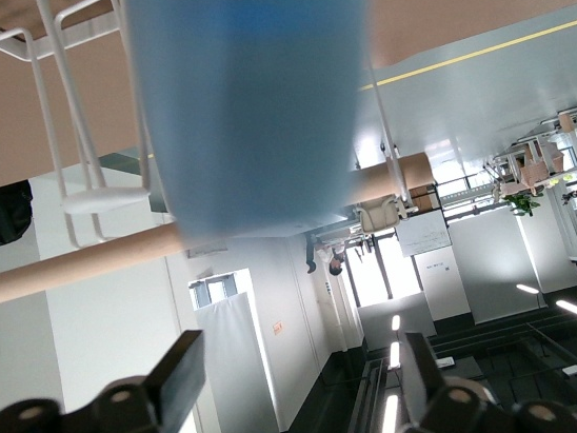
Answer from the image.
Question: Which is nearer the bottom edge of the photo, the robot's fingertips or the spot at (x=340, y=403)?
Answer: the spot at (x=340, y=403)

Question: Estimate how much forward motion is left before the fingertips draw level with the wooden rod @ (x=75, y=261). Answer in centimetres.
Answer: about 1.9 cm

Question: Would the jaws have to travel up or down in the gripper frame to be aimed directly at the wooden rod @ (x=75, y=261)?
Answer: up

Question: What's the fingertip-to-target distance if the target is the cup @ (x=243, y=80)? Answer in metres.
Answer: about 0.105 m

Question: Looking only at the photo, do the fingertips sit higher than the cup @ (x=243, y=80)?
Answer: no

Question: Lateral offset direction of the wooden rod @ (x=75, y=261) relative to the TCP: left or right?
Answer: left

